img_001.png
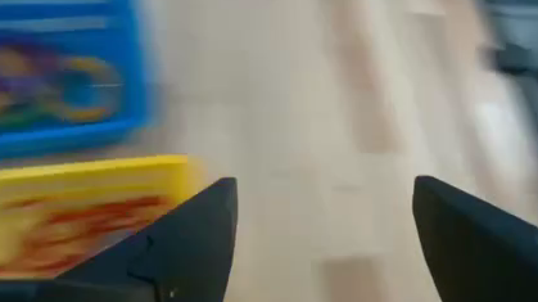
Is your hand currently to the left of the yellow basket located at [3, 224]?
no

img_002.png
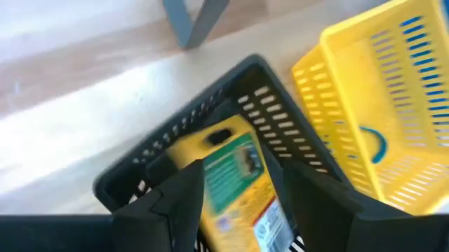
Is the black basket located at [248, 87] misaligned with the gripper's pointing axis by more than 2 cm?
yes

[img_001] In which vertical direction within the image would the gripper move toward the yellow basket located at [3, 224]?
down

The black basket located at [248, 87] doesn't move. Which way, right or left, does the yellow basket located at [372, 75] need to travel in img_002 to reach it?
left

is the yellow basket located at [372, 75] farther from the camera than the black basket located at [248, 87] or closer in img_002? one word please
farther

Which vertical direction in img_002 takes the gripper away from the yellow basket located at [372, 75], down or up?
down

